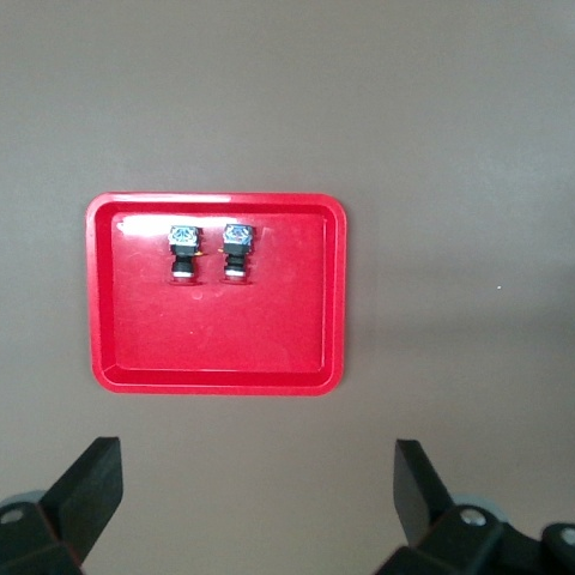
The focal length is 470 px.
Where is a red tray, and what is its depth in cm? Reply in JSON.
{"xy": [261, 336], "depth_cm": 63.6}
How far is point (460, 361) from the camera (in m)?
0.643
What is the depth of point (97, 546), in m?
0.676
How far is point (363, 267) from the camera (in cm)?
62.6
